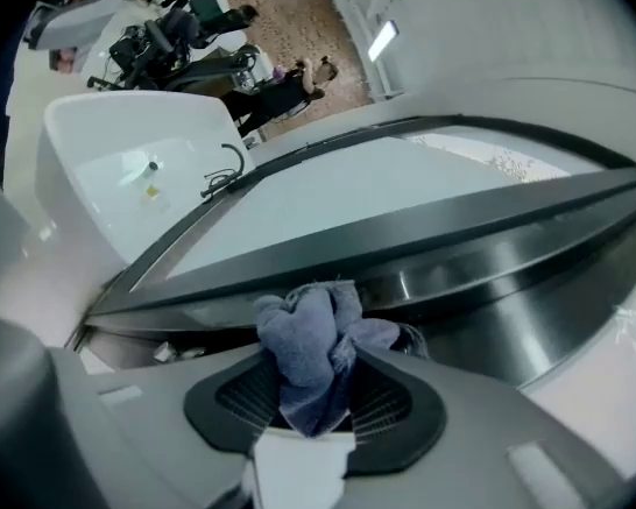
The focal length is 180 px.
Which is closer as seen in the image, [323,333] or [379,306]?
[323,333]

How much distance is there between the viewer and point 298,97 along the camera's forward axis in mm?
1608

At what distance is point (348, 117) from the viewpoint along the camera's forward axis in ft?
6.611

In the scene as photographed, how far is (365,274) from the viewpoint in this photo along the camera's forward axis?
0.482 ft

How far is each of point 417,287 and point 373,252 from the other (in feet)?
0.154

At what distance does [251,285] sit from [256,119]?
243.9cm

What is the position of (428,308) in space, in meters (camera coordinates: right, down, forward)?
(0.080, 0.039, 0.113)

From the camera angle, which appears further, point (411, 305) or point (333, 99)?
point (333, 99)

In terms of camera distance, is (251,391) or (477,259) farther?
(477,259)

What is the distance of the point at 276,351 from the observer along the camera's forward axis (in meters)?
0.084

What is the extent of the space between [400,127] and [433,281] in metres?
1.771

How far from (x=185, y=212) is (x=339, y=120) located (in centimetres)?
225.7

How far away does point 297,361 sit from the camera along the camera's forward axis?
0.084m

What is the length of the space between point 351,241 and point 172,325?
0.245 metres

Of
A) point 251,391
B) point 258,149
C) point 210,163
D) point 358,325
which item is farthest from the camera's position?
point 258,149

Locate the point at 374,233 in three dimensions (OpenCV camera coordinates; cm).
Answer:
(5.5, -2.1, 16.6)

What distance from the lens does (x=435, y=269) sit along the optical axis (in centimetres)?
12.4

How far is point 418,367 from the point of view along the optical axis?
0.065 m

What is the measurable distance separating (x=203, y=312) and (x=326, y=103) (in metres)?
3.928

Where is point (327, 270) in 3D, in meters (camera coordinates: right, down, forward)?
(0.009, 0.015, 0.160)

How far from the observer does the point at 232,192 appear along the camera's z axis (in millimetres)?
1681

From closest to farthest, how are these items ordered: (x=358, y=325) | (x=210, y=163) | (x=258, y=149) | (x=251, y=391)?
1. (x=251, y=391)
2. (x=358, y=325)
3. (x=210, y=163)
4. (x=258, y=149)

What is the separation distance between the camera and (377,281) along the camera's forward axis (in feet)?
0.449
